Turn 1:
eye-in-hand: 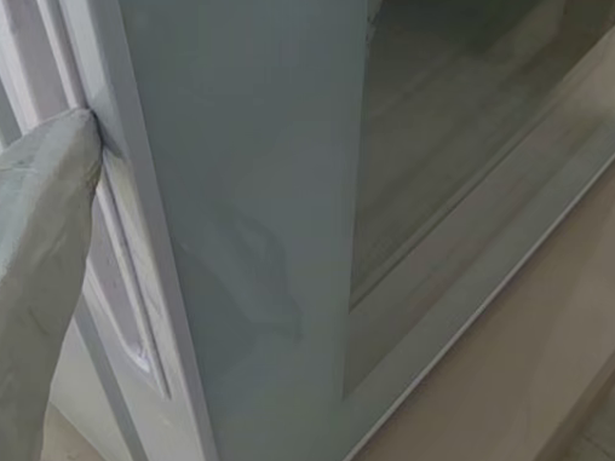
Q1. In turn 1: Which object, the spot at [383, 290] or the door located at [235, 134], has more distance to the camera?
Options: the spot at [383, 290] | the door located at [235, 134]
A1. the spot at [383, 290]

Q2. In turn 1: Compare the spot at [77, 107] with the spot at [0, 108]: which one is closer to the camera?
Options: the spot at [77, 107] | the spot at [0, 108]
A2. the spot at [77, 107]

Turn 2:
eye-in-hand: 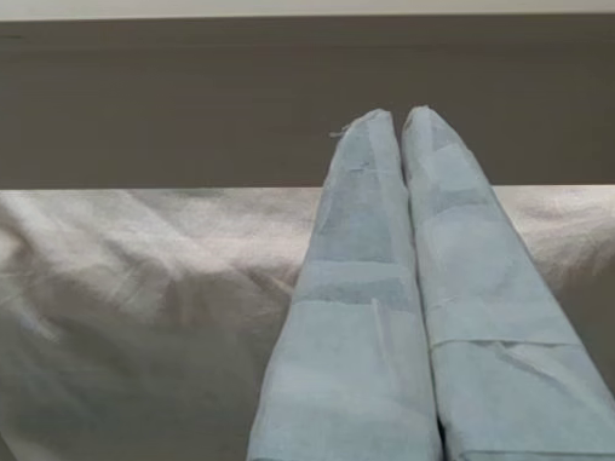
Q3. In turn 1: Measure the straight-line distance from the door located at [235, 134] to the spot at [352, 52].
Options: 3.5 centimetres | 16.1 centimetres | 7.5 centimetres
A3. 3.5 centimetres

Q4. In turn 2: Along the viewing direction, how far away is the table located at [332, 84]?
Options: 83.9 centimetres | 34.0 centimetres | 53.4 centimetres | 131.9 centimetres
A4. 34.0 centimetres

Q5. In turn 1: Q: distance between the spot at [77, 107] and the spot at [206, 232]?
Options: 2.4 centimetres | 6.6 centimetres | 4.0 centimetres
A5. 4.0 centimetres

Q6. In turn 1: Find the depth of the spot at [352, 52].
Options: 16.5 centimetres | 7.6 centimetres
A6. 16.5 centimetres

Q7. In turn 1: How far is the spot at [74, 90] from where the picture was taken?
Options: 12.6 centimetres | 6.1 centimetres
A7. 12.6 centimetres

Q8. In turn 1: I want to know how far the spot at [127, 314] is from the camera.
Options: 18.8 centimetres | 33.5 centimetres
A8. 18.8 centimetres

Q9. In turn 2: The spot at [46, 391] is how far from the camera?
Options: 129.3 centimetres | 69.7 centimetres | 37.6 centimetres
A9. 69.7 centimetres

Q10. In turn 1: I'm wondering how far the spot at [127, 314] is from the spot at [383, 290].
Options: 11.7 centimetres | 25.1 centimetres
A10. 11.7 centimetres

